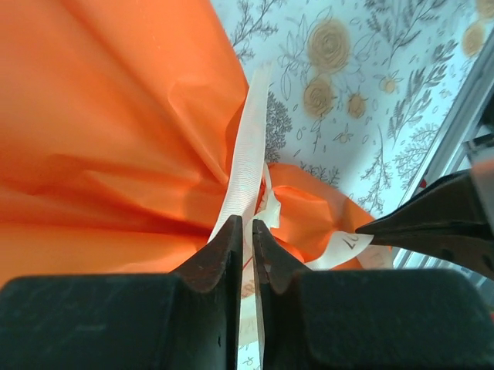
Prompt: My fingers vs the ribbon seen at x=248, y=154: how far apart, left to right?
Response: right by 0.1 cm

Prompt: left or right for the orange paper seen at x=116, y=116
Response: left

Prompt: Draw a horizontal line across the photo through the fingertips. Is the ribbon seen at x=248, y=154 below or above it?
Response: above

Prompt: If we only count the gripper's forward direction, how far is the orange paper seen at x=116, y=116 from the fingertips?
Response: approx. 4.7 cm

